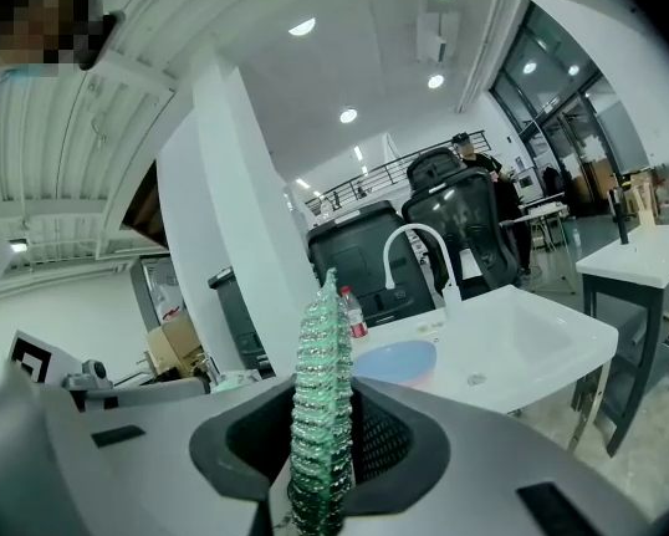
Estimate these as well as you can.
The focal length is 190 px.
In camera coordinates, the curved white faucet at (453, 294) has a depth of 56.4 centimetres.
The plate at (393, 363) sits 49.9 centimetres from the camera.
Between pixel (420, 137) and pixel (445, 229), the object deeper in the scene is pixel (420, 137).
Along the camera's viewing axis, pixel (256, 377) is 65.7 centimetres out.
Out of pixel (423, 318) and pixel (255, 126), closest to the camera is pixel (423, 318).
